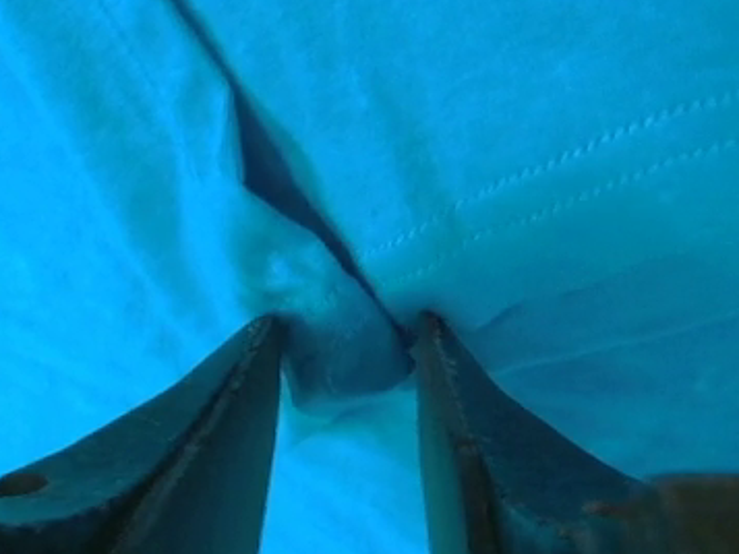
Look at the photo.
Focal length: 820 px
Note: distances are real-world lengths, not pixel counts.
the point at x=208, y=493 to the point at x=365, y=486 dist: 0.09 metres
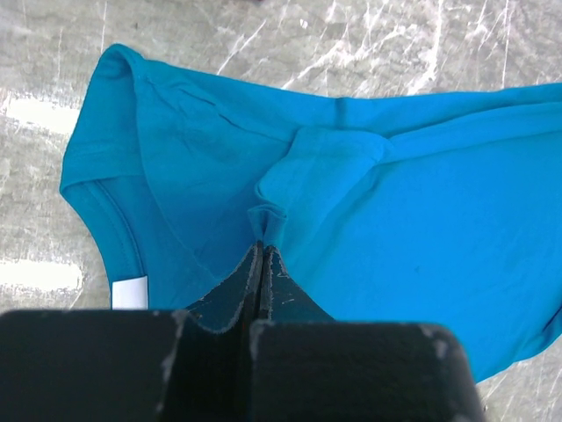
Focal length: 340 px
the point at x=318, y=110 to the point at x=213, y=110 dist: 0.09 metres
